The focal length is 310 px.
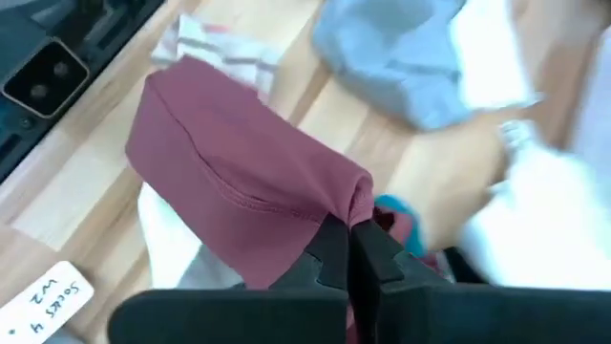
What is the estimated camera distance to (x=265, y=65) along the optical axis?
23.8cm

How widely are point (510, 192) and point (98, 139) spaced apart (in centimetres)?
33.4

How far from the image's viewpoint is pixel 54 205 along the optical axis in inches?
8.10

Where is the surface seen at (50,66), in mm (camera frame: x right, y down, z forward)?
(-152, -63, 178)

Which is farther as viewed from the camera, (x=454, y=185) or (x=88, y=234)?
(x=454, y=185)

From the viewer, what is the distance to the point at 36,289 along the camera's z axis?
0.623ft

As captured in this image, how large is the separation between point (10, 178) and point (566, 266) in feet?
1.311

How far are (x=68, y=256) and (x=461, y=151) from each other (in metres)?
0.324

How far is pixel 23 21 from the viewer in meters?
0.170

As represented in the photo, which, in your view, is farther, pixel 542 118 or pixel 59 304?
pixel 542 118

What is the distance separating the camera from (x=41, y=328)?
0.181m

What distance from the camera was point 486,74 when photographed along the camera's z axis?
0.296 metres

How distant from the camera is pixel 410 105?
0.840ft

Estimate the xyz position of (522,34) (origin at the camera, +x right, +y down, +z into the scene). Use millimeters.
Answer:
(231, -151, 331)

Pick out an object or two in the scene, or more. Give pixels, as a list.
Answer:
- maroon garment [239, 177]

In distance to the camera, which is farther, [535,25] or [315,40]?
[535,25]

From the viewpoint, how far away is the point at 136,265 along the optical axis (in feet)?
0.693

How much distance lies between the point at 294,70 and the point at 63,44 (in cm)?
15.6
